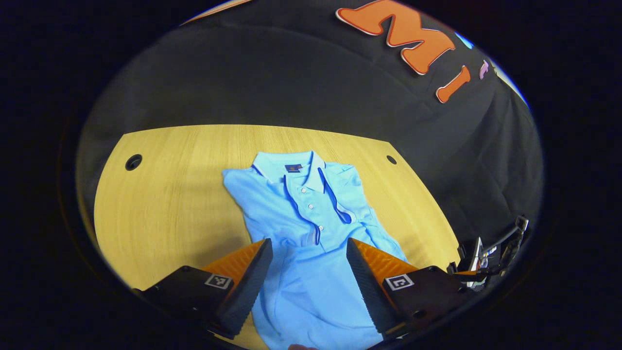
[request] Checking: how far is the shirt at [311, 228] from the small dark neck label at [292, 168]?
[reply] approx. 16 cm
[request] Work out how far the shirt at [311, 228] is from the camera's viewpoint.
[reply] approx. 25 cm
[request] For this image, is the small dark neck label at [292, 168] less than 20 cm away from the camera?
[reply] nope
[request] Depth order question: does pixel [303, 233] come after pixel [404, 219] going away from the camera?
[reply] nope
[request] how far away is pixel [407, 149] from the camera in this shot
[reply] approx. 65 cm
